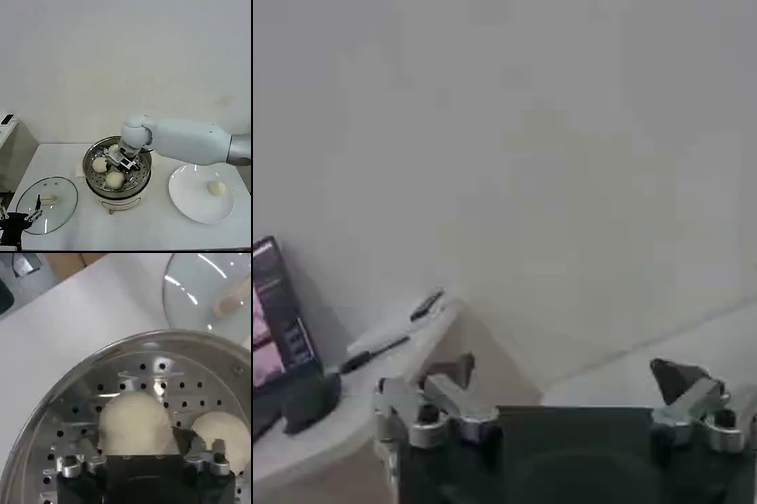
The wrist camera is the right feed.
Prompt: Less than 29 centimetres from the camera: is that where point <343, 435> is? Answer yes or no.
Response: no

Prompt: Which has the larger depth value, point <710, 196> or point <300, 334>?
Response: point <300, 334>

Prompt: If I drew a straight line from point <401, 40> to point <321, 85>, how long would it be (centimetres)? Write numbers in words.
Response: fifteen centimetres

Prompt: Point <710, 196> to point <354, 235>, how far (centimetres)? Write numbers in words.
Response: fifty-seven centimetres

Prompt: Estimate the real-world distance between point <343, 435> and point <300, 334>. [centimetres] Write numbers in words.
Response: thirty-six centimetres

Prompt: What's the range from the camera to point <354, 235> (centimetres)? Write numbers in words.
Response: seventy-seven centimetres

